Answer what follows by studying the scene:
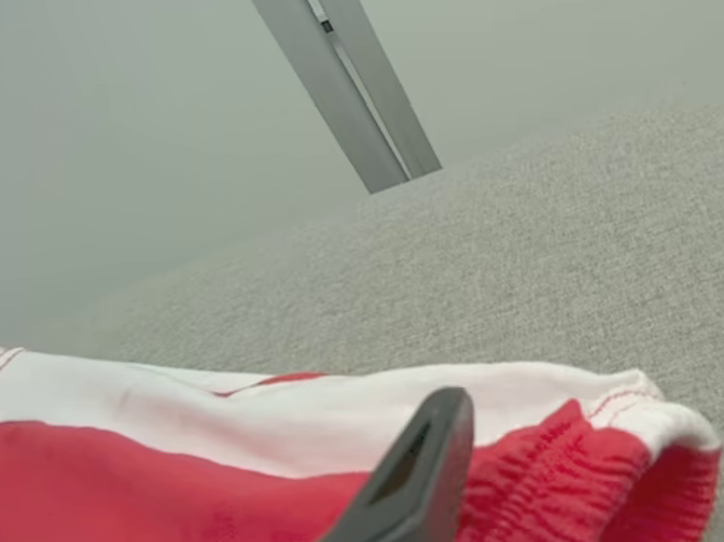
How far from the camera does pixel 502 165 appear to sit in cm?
35.0

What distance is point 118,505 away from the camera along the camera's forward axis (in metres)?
0.222

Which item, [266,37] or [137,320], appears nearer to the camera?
[137,320]

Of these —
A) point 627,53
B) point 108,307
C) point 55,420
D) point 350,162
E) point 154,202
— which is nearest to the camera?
point 55,420

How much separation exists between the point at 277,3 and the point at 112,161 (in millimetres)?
217

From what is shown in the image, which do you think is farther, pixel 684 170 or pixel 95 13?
pixel 95 13

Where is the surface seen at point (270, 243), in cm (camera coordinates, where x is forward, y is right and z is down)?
(40.0, -4.3, -1.3)

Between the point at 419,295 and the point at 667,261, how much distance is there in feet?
0.301

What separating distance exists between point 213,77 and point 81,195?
0.181 m

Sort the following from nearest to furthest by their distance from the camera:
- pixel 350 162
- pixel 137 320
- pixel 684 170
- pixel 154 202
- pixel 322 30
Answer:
1. pixel 684 170
2. pixel 137 320
3. pixel 322 30
4. pixel 350 162
5. pixel 154 202

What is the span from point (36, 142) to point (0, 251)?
135 millimetres

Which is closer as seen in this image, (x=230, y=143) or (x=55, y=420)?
(x=55, y=420)

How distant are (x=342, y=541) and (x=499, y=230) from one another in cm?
21.4

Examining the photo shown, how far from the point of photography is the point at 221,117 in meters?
0.713

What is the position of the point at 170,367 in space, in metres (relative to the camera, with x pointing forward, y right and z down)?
(0.316, -0.072, 0.039)

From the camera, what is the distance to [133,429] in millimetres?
248

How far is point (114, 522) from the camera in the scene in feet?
0.720

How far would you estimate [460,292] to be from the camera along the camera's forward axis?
0.842ft

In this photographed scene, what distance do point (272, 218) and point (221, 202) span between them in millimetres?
46

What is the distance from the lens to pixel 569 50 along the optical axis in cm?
62.3

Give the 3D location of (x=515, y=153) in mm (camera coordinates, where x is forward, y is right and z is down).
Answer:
(359, 74, -58)

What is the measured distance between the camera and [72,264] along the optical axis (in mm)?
825

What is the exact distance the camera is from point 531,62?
2.084 feet
